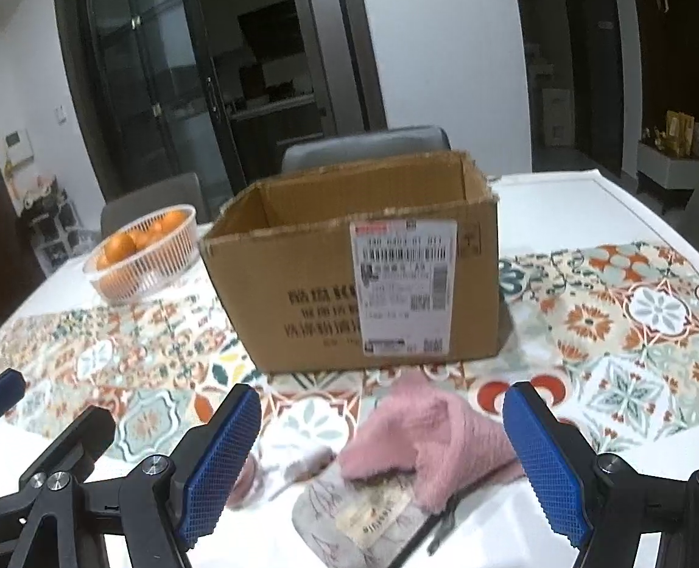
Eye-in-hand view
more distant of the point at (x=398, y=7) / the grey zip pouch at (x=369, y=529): point at (x=398, y=7)
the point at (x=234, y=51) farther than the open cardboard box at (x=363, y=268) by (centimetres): 278.3
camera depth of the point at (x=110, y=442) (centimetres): 12.0
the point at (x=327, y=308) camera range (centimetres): 29.6
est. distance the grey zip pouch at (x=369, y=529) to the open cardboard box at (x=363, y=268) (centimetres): 17.9
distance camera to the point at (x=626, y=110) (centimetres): 188.3
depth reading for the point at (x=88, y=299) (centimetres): 63.1
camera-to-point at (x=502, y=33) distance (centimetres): 109.3
